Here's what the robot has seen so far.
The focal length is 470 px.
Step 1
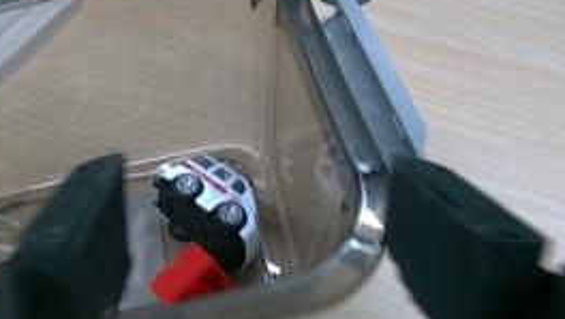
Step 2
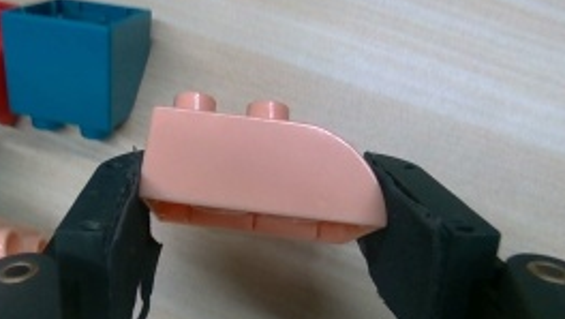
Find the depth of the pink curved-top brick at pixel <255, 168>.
8.2 centimetres
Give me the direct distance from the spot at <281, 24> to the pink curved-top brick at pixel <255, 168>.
8.1 centimetres
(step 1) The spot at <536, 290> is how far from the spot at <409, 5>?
33.7 centimetres
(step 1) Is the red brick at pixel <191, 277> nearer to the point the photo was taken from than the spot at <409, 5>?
yep
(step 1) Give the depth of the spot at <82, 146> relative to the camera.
29.5 centimetres
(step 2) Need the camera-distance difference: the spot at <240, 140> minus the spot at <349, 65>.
-6.4 centimetres
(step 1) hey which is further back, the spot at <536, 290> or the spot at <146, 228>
the spot at <146, 228>
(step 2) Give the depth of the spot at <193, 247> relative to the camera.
12.9 centimetres
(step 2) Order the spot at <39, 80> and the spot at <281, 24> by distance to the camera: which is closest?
the spot at <39, 80>
